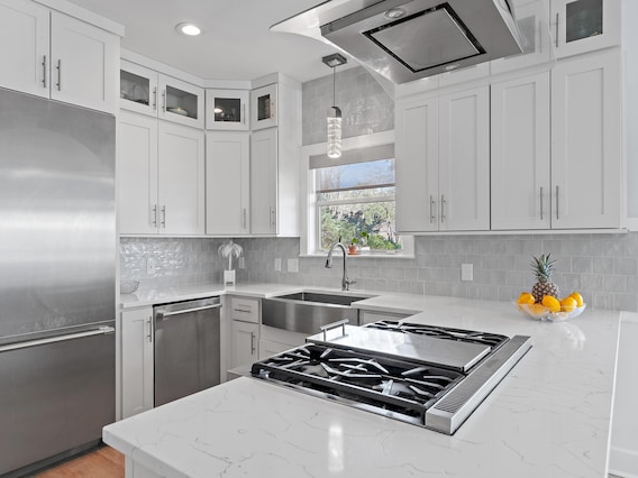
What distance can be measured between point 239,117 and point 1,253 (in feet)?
7.23

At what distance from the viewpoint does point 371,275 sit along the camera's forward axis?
3424 mm

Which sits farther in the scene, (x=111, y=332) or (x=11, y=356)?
(x=111, y=332)

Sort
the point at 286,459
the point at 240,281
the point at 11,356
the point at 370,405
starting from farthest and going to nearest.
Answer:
the point at 240,281, the point at 11,356, the point at 370,405, the point at 286,459

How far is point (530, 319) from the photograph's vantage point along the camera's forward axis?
2121mm

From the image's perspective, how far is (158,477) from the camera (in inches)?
33.2

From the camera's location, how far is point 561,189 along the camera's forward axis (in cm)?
229

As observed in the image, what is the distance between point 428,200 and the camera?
2.75 meters

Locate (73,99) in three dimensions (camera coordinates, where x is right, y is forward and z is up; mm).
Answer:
(-1463, 2478, 833)

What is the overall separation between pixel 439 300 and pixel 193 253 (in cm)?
231

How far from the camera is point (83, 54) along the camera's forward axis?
99.8 inches

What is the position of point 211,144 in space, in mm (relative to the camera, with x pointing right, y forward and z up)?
(-944, 3699, 834)

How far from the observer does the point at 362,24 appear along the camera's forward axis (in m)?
1.16

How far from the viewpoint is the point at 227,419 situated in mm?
916

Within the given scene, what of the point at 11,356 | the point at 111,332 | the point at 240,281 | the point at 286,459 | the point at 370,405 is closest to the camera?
the point at 286,459

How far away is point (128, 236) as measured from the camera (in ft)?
10.3

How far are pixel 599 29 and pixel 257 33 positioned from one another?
6.61 feet

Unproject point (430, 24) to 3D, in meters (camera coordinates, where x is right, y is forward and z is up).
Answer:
(0.30, 1.16, 0.58)

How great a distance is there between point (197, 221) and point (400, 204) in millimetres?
1767

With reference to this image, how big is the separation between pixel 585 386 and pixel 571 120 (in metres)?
1.65

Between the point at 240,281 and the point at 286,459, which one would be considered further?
the point at 240,281

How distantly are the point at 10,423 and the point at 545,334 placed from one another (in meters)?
2.63
